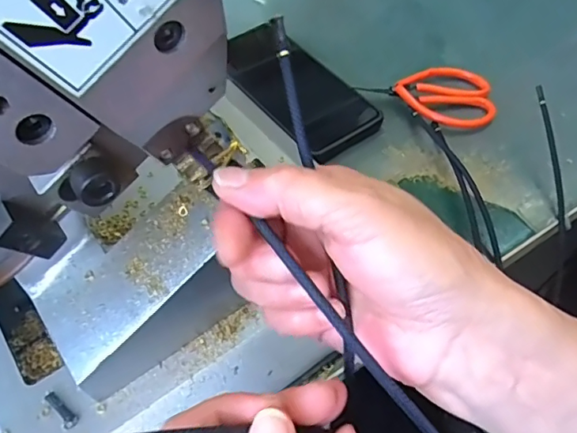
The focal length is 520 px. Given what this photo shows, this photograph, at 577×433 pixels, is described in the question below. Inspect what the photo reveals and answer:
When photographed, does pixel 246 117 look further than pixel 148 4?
Yes

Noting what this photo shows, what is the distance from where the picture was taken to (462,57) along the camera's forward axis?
48.8cm

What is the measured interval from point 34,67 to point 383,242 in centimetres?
11.4

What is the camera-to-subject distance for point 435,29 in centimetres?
51.7

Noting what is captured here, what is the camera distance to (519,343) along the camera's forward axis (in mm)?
177

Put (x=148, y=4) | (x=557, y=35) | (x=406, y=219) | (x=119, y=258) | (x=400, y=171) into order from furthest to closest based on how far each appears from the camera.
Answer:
(x=557, y=35) → (x=400, y=171) → (x=119, y=258) → (x=406, y=219) → (x=148, y=4)

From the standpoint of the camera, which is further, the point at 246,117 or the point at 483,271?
the point at 246,117

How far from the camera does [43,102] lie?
0.143 meters

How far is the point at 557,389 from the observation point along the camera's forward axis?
18.5 centimetres

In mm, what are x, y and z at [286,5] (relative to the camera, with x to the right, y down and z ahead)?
(-2, -213, 527)

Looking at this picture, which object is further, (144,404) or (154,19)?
(144,404)

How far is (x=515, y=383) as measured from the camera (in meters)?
0.183

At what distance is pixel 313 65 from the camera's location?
467 mm

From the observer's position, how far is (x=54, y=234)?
19.4 centimetres

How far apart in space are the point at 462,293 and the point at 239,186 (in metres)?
0.084

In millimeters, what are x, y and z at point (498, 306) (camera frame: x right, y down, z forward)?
(70, 30, 174)

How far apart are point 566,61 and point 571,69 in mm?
11

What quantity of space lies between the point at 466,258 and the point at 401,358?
0.141 ft

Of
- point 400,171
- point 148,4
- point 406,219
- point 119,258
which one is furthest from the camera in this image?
point 400,171

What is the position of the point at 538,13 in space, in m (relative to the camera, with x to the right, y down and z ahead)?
(0.251, -0.204, 0.521)

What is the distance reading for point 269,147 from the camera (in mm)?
383

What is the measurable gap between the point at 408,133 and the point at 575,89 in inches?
6.41
